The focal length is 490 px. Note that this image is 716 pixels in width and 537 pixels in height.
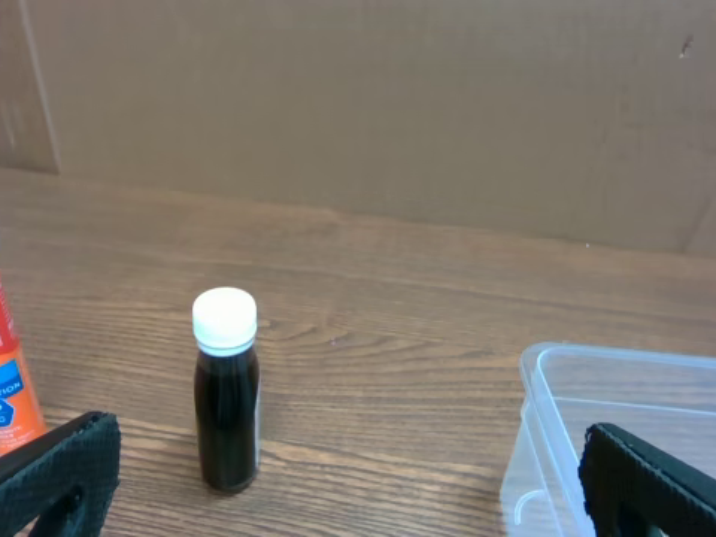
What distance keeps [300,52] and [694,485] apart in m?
0.54

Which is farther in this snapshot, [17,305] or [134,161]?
[134,161]

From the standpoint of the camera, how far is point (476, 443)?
315mm

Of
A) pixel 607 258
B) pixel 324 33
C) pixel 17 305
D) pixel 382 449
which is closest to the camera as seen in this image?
pixel 382 449

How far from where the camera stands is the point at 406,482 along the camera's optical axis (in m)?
0.28

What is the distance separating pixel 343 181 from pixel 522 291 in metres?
0.25

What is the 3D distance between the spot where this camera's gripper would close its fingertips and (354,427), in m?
0.23

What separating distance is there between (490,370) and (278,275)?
0.21 metres

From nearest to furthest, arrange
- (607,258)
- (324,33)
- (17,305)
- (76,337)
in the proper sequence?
(76,337) < (17,305) < (324,33) < (607,258)

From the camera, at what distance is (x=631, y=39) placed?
19.45 inches

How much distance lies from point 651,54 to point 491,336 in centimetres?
34.5

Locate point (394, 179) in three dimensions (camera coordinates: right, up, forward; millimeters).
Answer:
(44, 108, 591)

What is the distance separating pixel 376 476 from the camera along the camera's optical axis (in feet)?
0.94

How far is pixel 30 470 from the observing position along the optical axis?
0.07m

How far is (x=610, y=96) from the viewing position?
1.714 ft

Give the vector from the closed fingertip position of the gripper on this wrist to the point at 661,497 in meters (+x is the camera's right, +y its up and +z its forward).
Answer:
(0.048, 0.000, -0.023)

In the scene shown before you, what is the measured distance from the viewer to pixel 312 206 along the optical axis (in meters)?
0.62

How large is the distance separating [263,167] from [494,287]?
31.1 centimetres

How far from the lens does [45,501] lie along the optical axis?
2.87 inches

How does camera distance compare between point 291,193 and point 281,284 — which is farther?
point 291,193

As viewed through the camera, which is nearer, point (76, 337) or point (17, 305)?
point (76, 337)

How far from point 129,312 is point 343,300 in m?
0.18

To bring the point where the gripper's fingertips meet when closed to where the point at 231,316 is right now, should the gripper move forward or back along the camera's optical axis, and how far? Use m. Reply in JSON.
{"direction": "forward", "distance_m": 0.131}

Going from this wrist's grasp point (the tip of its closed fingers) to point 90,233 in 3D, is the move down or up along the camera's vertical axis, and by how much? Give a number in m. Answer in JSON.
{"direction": "up", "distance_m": 0.071}

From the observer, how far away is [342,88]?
1.783 ft

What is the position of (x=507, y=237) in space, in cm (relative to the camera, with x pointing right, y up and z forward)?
(18.5, 3.8, 60.2)

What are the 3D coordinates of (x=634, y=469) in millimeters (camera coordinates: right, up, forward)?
(45, -33, 79)
